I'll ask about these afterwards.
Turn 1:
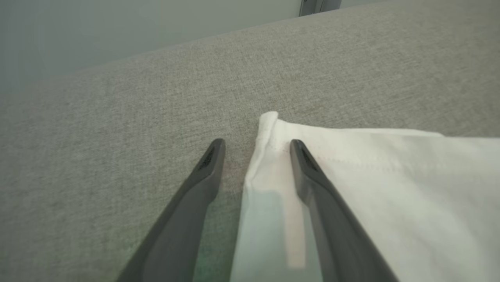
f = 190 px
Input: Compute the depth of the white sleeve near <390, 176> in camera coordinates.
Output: 3.4 inches.
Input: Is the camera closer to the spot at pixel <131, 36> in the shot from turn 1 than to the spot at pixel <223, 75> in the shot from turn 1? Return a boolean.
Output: False
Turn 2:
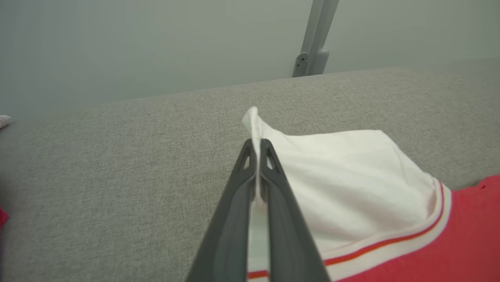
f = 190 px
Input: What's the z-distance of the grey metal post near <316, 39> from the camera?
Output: 19.6 inches.
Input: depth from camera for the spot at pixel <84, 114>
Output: 8.2 inches.
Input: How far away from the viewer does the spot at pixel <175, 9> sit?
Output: 14.9 inches.
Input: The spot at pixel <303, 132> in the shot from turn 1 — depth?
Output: 3.9 inches.
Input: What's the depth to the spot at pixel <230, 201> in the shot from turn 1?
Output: 3.4 inches.
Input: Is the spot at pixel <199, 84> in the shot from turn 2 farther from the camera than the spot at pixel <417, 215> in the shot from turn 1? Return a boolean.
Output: True
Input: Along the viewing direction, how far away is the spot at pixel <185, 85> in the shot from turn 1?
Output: 4.7 inches.
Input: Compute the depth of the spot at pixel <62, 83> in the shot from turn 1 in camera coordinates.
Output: 5.2 inches.
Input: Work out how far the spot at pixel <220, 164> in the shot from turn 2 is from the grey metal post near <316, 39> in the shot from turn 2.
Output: 18.7 inches.
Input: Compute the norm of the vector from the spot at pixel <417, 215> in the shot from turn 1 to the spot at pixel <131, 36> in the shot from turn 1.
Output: 17.2 inches.
